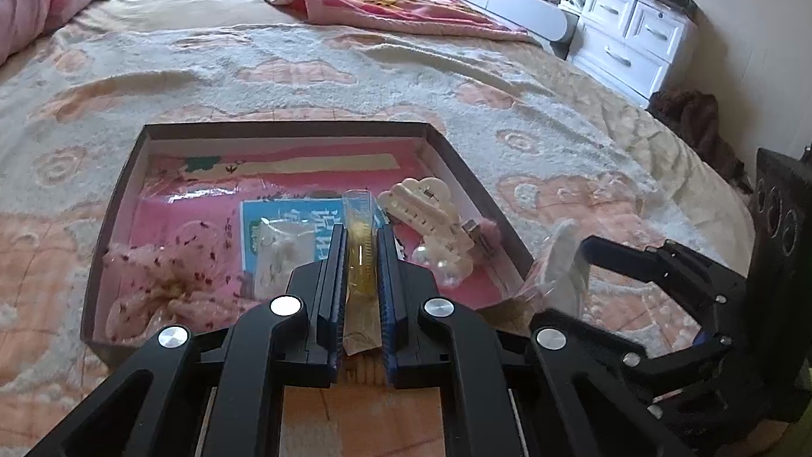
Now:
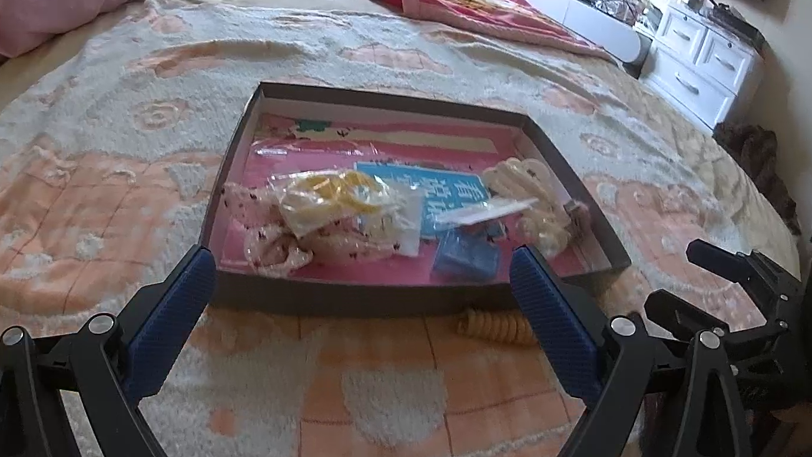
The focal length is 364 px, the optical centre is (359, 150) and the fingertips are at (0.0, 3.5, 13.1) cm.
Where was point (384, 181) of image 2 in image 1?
[269, 220]
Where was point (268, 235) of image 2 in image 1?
[131, 305]
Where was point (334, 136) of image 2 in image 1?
[223, 174]
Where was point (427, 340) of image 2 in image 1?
[318, 392]
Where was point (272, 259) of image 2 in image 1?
[137, 329]
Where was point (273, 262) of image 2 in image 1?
[137, 333]
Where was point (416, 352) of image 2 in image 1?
[306, 405]
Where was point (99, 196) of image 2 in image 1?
[10, 263]
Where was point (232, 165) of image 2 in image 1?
[117, 222]
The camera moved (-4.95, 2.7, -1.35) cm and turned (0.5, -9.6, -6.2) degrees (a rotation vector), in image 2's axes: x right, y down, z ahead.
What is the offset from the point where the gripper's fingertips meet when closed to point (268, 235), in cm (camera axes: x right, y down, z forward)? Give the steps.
Match in image 1: (131, 305)
Lens distortion: too large to triangulate
Depth ≈ 19.7 cm
Right of the camera ≈ -5.1 cm
Down from the camera ≈ 4.8 cm
Offset = (right, down, depth) - fingertips = (-5.1, 4.8, 19.7) - (0.0, 3.5, 13.1) = (-5.1, 1.3, 6.6) cm
Between the fingers? no
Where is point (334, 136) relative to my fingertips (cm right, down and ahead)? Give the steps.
Match in image 1: (223, 174)
Lens distortion: too large to triangulate
Depth ≈ 35.0 cm
Right of the camera = (x - centre x) · depth / focal length = (334 - 359) · 35.0 / 364 = -2.4 cm
Down from the camera = (y - centre y) · depth / focal length = (136 - 150) · 35.0 / 364 = -1.3 cm
Offset = (right, down, depth) - fingertips = (-2.4, -1.3, 35.0) - (0.0, 3.5, 13.1) = (-2.4, -4.8, 21.9) cm
Between the fingers? no
